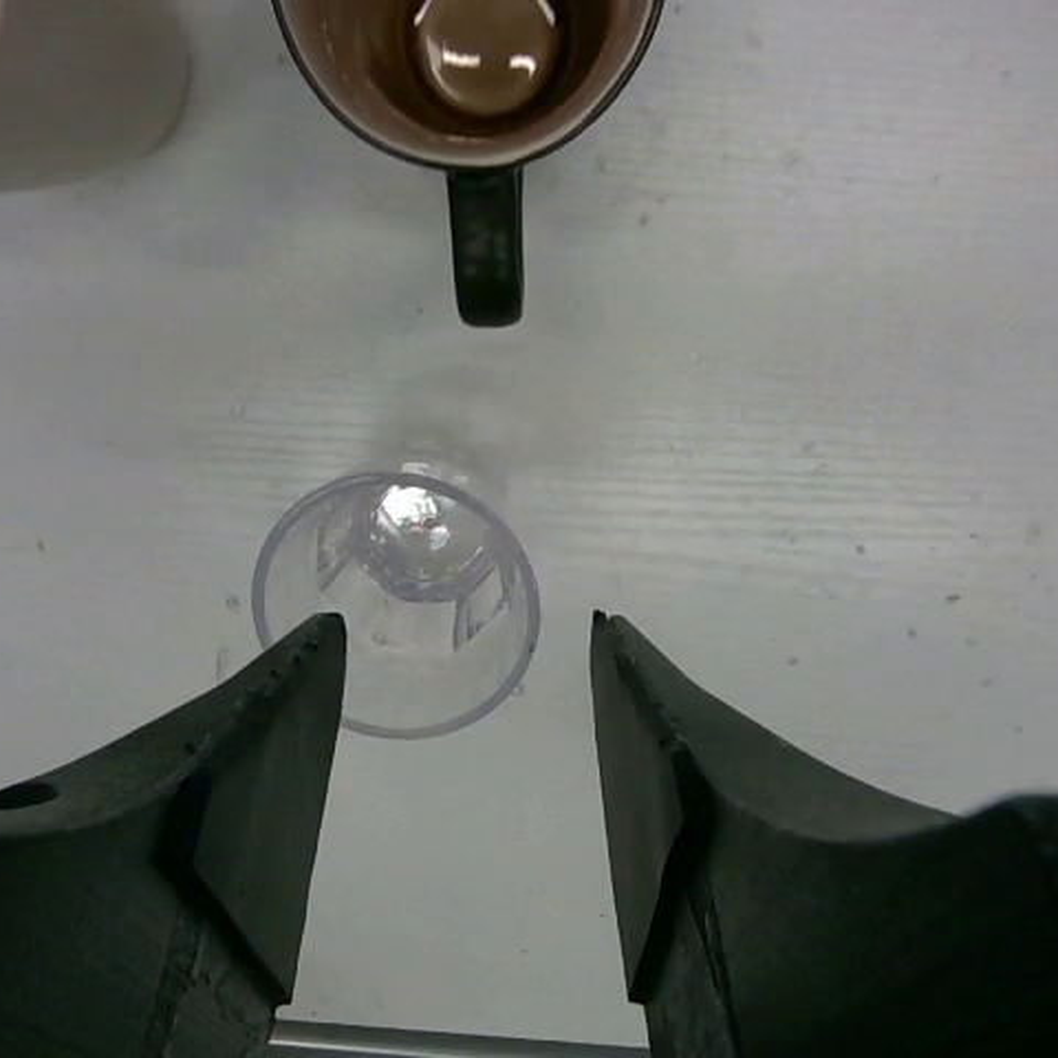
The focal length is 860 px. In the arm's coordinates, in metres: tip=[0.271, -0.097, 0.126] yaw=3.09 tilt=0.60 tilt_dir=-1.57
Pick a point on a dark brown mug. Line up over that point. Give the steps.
Dark brown mug: at (472, 67)
Spot straight below the gripper: (489, 529)
Gap right in the image ≈ -0.003 m
Gap up in the image ≈ 0.122 m
Image right, in the arm's axes = (cos(yaw), sin(yaw)) = (cos(3.09), sin(3.09)) = (-0.999, 0.052)
Image up, in the arm's axes = (-sin(yaw), cos(yaw)) = (-0.052, -0.999)
Move = gap right × image right + gap up × image up = -0.003 × (-0.999, 0.052) + 0.122 × (-0.052, -0.999) = (-0.003, -0.122) m
Target = tip + move = (0.271, -0.097) + (-0.003, -0.122) = (0.268, -0.219) m
Distance to move = √((-0.003)² + (-0.122)²) = 0.122 m
Lined up before the move (within 0.02 m)? 0.122 ≥ 0.02, so no
